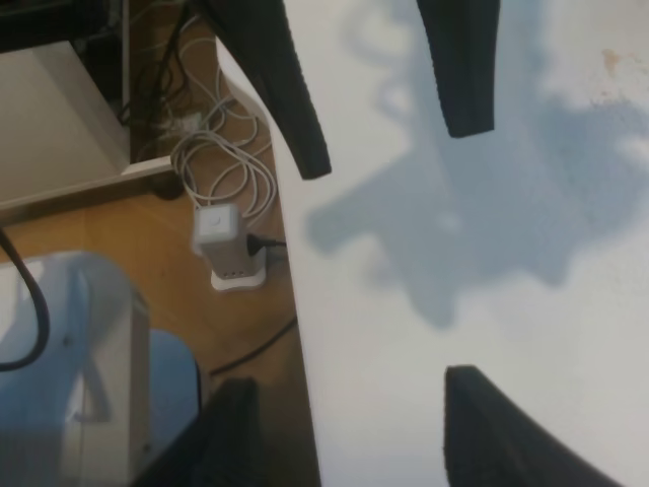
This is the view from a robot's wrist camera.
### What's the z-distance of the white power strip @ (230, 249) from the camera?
1108mm

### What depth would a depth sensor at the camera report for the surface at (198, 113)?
1438mm

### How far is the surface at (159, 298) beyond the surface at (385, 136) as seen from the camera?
910mm

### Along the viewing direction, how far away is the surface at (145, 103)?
1469mm

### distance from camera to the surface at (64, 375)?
457mm

